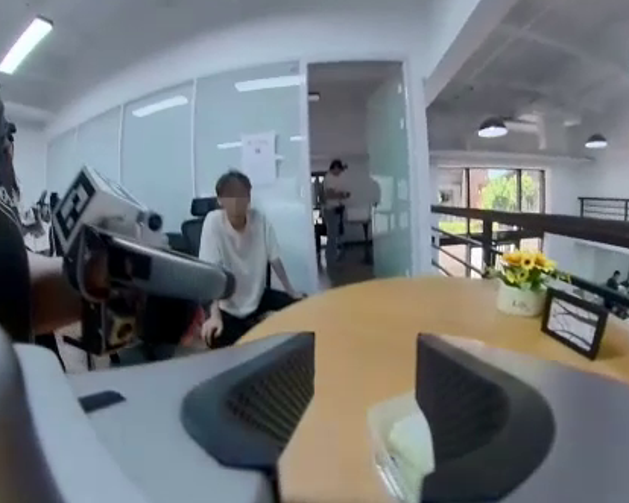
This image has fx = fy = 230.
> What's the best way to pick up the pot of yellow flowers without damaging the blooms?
Grip the pot, keeping it upright
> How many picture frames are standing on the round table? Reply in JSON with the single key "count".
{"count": 1}
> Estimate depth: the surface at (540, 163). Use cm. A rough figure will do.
294 cm
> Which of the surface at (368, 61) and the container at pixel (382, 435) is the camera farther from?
The surface at (368, 61)
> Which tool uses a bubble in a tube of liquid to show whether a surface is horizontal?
A spirit level
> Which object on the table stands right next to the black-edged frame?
The white pot of yellow flowers
